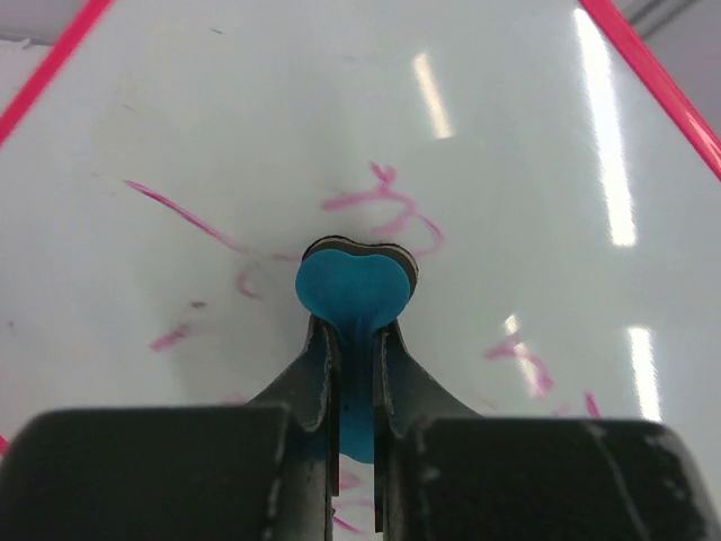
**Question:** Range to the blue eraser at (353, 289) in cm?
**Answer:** 12.1 cm

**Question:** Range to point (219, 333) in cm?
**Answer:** 17.6 cm

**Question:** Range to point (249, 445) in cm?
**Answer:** 3.5 cm

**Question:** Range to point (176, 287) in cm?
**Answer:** 17.3 cm

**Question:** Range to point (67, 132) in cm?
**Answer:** 16.2 cm

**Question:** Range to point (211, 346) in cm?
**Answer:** 17.7 cm

